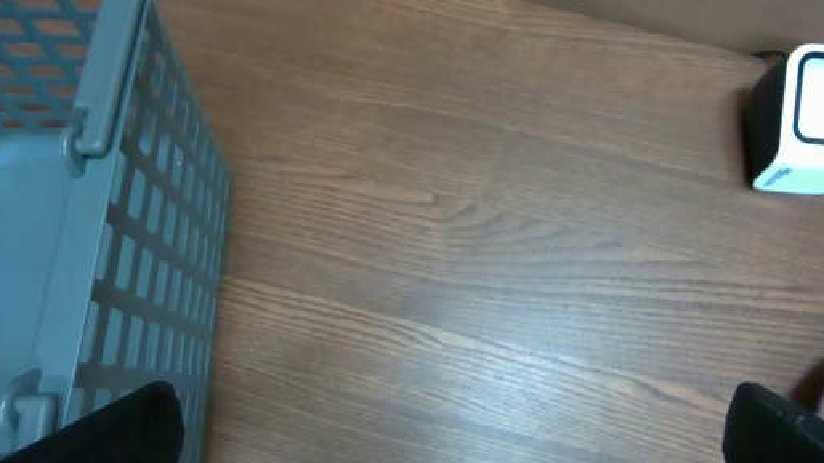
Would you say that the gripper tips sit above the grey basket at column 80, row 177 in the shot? no
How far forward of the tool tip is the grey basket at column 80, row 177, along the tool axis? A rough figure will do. 13cm
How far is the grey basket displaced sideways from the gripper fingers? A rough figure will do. 15cm to the left
